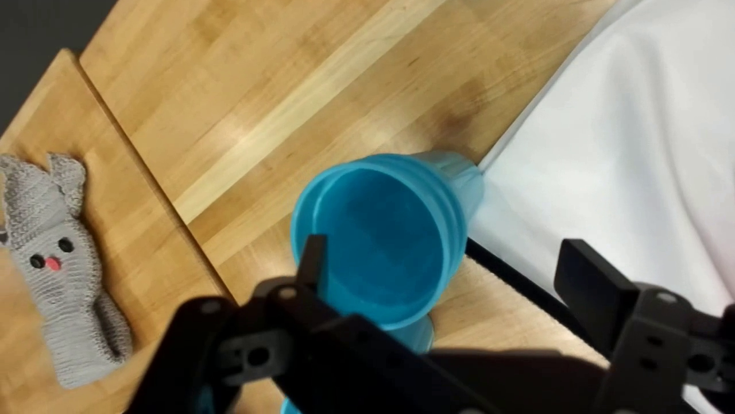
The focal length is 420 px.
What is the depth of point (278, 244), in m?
0.379
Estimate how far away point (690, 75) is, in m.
0.241
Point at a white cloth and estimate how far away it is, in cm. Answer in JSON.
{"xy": [643, 144], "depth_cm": 25.6}
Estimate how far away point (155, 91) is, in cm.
39.1
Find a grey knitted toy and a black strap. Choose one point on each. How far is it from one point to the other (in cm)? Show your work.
Grey knitted toy: at (58, 288), depth ~ 48.1 cm
Black strap: at (517, 280), depth ~ 29.8 cm
Gap in the image plane ~ 46.1 cm
Depth gap = 48.1 - 29.8 = 18.3 cm
Distance = sqrt(gap in the image plane**2 + depth gap**2) = sqrt(46.1**2 + 18.3**2) = 49.6 cm
